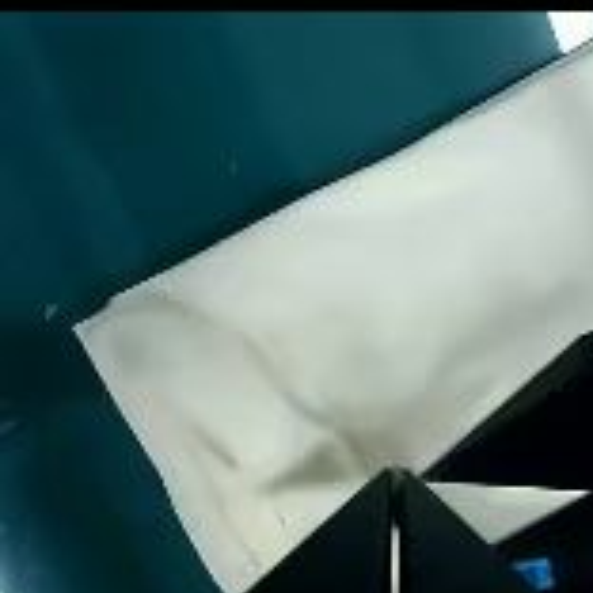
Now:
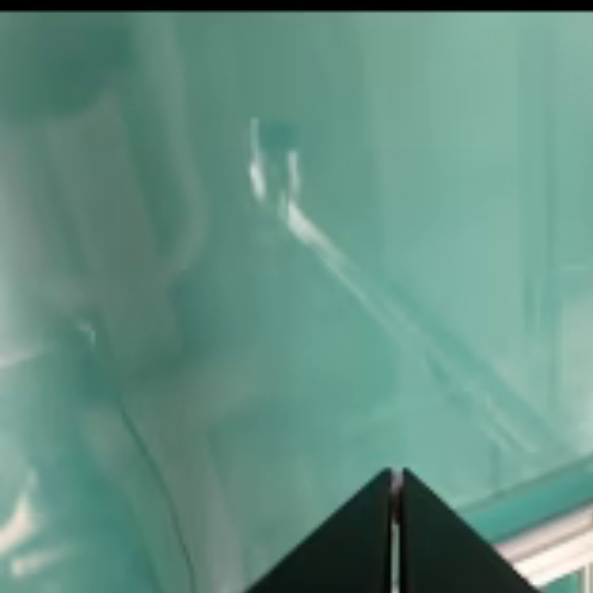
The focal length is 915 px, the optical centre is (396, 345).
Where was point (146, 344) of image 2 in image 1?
out of view
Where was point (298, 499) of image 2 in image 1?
out of view
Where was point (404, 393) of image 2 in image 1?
out of view
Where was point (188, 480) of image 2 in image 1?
out of view
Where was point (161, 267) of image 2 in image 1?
out of view
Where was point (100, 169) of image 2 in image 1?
out of view
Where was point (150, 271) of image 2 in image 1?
out of view
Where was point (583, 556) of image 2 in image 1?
out of view
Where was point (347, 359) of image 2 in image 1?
out of view
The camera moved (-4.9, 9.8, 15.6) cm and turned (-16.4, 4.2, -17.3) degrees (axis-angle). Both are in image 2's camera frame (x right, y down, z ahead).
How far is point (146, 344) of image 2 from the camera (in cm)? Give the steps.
Same point in image 1: out of view, so can't triangulate
Estimated depth ≈ 31.9 cm
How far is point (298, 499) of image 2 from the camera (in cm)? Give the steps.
Same point in image 1: out of view, so can't triangulate
Estimated depth ≈ 38.0 cm
